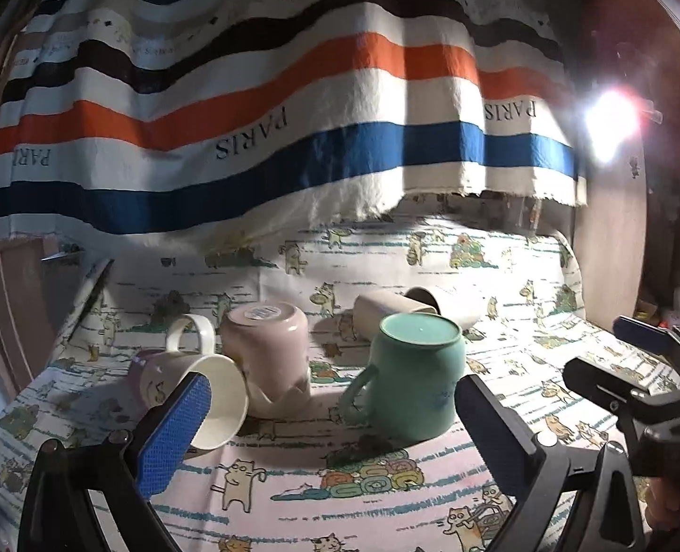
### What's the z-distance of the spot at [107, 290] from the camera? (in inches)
13.5 in

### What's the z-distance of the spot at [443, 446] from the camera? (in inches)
7.8 in

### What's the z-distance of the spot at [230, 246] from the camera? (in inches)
13.3 in

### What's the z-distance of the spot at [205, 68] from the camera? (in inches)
12.4 in

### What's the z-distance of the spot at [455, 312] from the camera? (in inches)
14.5 in

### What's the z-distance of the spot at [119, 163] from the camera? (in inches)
11.5 in

